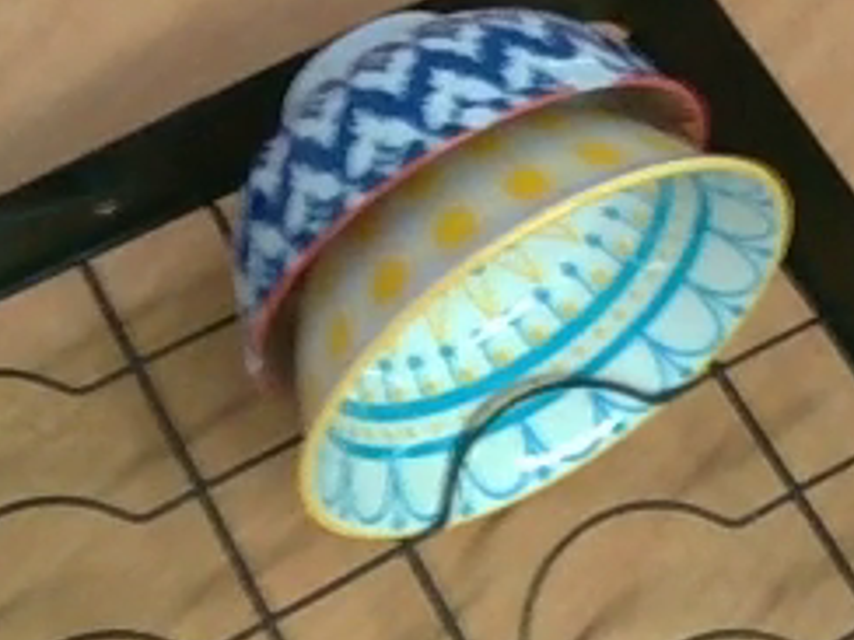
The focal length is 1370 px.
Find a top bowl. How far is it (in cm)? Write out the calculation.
Position in the image: (407, 85)
Opposite edges: (234, 253), (611, 38)
Size in the image = sqrt((611 - 234)**2 + (253 - 38)**2) = 434 px
Actual size ~ 9.2 cm
Depth = focal length * actual size / size in the image = 1370 * 9.2 / 434 = 29.0 cm
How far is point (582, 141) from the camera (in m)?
0.268
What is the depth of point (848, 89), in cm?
40.9
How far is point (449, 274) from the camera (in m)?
0.251
